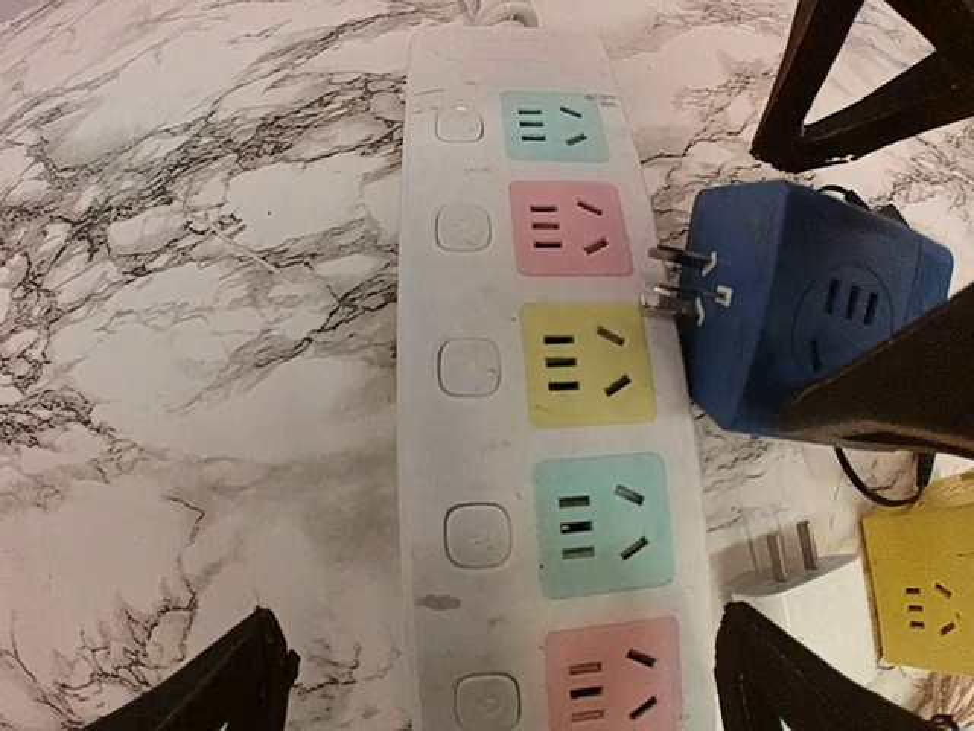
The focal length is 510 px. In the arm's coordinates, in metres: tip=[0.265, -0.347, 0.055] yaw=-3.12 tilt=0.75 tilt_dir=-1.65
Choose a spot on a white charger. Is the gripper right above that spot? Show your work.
White charger: at (816, 602)
Where the gripper would land: (495, 628)
Gap right in the image ≈ 0.093 m
Gap up in the image ≈ -0.005 m, after correcting for the viewing angle (in raw pixels, the point is above the landing spot)
Image right, in the arm's axes = (cos(yaw), sin(yaw)) = (cos(-3.12), sin(-3.12)) = (-1.000, -0.022)
Image up, in the arm's axes = (-sin(yaw), cos(yaw)) = (0.022, -1.000)
Move = gap right * image right + gap up * image up = 0.093 * (-1.000, -0.022) + (-0.005) * (0.022, -1.000) = (-0.093, 0.003) m
Goal = tip + move = (0.265, -0.347) + (-0.093, 0.003) = (0.172, -0.344) m
Distance to move = sqrt((-0.093)^2 + 0.003^2) = 0.093 m
Lined up (within 0.02 m)? 0.093 >= 0.02, so no
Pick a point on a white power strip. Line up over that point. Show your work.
White power strip: at (556, 570)
Where the gripper would land: (495, 628)
Gap right in the image ≈ 0.015 m
Gap up in the image ≈ 0.014 m
Image right, in the arm's axes = (cos(yaw), sin(yaw)) = (cos(-3.12), sin(-3.12)) = (-1.000, -0.022)
Image up, in the arm's axes = (-sin(yaw), cos(yaw)) = (0.022, -1.000)
Move = gap right * image right + gap up * image up = 0.015 * (-1.000, -0.022) + 0.014 * (0.022, -1.000) = (-0.015, -0.014) m
Goal = tip + move = (0.265, -0.347) + (-0.015, -0.014) = (0.250, -0.361) m
Distance to move = sqrt((-0.015)^2 + (-0.014)^2) = 0.021 m
Lined up before moving (within 0.02 m)? 0.021 >= 0.02, so no
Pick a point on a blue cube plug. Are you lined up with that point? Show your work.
Blue cube plug: at (816, 274)
Where the gripper would land: (495, 628)
Gap right in the image ≈ 0.070 m
Gap up in the image ≈ 0.072 m
Image right, in the arm's axes = (cos(yaw), sin(yaw)) = (cos(-3.12), sin(-3.12)) = (-1.000, -0.022)
Image up, in the arm's axes = (-sin(yaw), cos(yaw)) = (0.022, -1.000)
Move = gap right * image right + gap up * image up = 0.070 * (-1.000, -0.022) + 0.072 * (0.022, -1.000) = (-0.068, -0.074) m
Goal = tip + move = (0.265, -0.347) + (-0.068, -0.074) = (0.197, -0.421) m
Distance to move = sqrt((-0.068)^2 + (-0.074)^2) = 0.100 m
Lined up (within 0.02 m)? 0.100 >= 0.02, so no
